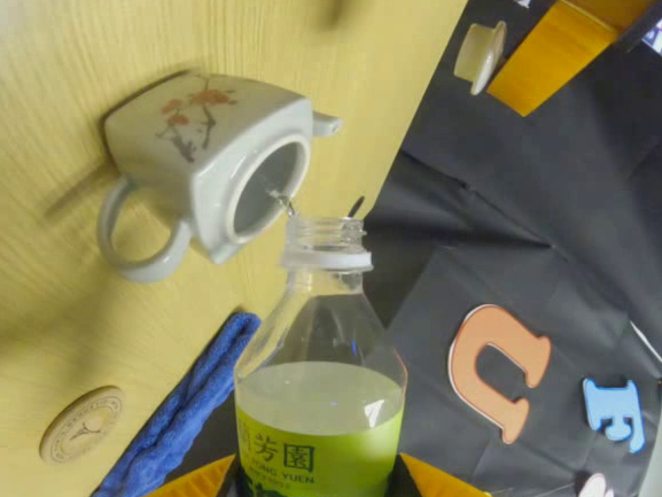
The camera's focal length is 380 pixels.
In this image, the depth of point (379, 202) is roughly 97.1 centimetres.
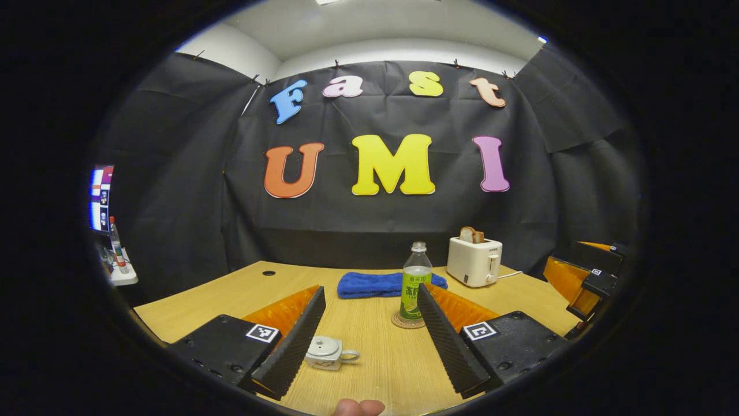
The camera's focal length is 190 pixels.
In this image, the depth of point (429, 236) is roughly 67.6 centimetres.
